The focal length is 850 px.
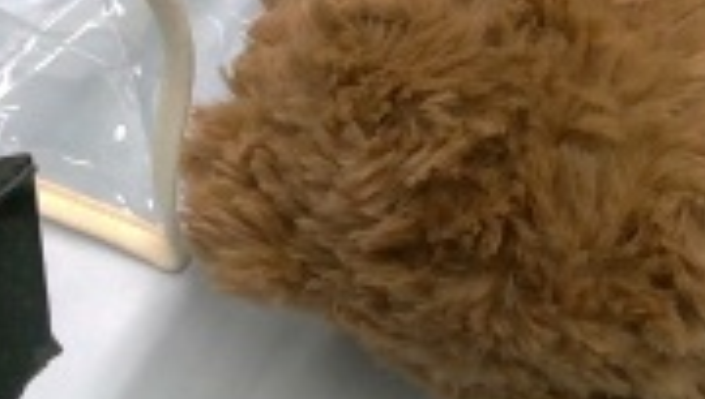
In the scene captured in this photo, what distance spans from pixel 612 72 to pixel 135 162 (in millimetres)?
184

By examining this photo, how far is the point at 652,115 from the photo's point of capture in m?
0.138

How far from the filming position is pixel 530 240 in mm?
145

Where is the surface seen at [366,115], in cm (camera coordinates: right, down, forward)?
(0.2, -1.5, 15.1)

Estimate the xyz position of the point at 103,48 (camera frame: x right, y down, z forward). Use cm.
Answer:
(-9.2, -5.6, 31.1)

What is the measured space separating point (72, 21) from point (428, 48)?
0.217 meters

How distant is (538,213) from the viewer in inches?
5.63

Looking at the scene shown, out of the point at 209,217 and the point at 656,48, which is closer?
the point at 656,48

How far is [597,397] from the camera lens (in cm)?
15.9

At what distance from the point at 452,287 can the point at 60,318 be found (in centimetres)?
14.3

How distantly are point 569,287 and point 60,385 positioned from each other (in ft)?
0.513

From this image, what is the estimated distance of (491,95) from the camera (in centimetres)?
14.2

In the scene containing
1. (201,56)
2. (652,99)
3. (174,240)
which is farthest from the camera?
(201,56)

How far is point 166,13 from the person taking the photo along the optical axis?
209 mm

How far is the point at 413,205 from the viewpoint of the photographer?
152 mm

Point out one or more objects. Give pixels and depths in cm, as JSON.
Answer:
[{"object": "brown teddy bear", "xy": [569, 138], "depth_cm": 14.0}]

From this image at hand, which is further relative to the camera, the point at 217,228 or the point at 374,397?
the point at 374,397

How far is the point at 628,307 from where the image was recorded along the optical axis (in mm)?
141
